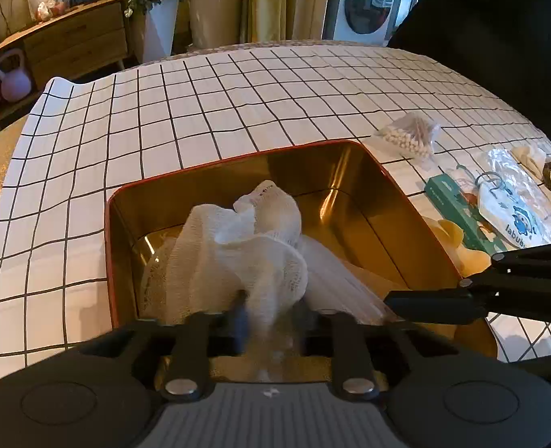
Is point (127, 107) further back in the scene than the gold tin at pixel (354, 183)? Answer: yes
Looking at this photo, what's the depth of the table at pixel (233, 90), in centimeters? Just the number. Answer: 36.4
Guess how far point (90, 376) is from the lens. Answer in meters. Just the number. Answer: 0.056
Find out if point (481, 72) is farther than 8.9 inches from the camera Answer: yes
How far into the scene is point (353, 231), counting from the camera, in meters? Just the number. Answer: 0.228
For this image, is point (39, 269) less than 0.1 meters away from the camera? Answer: no
